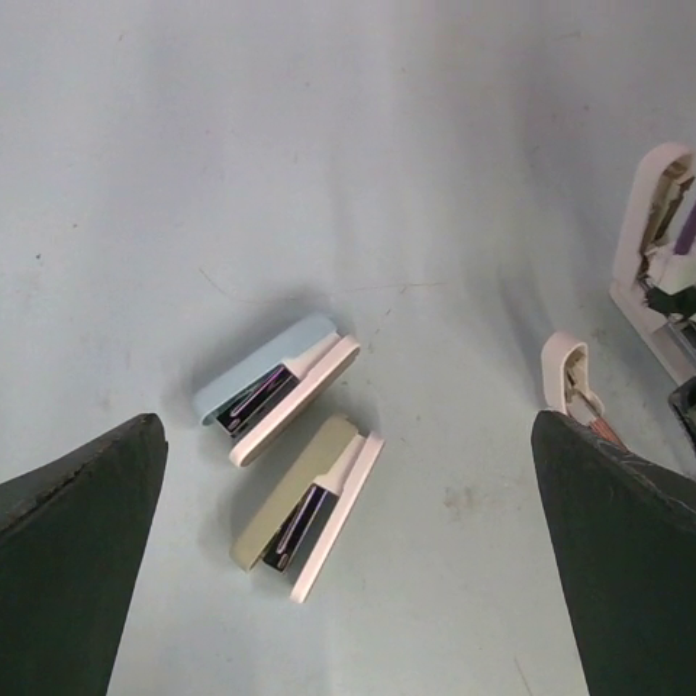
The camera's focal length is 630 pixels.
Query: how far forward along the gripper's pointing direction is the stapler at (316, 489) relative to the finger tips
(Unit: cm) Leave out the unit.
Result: 8.4
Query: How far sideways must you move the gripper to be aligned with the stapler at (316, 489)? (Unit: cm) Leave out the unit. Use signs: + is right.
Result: -2.1
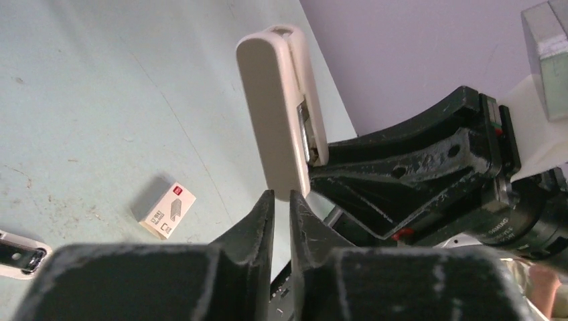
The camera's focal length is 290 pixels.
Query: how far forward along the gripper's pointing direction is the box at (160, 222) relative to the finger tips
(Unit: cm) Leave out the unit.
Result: 5.4
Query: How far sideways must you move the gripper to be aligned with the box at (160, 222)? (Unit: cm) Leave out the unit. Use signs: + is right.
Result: -12.2
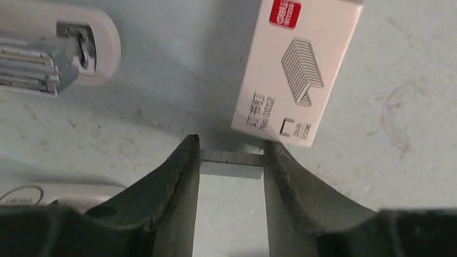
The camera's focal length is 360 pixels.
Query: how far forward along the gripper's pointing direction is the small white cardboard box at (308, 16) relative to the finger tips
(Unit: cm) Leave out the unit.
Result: 0.7
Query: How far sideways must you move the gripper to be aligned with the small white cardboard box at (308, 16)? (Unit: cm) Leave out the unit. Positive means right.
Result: 2.4
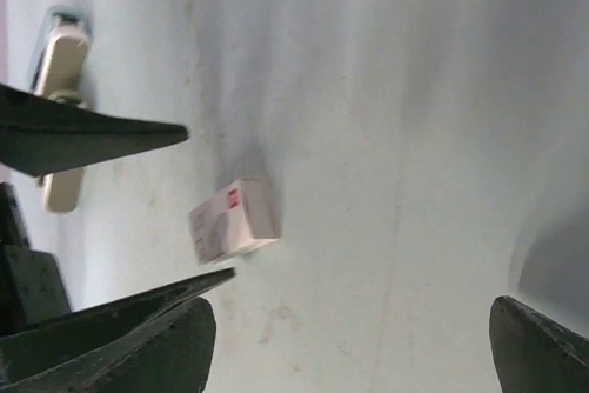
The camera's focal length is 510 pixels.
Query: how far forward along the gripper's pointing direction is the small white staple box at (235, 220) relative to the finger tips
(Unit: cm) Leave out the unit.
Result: 7.8
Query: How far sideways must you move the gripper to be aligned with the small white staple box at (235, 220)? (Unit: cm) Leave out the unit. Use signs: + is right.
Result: -5.4
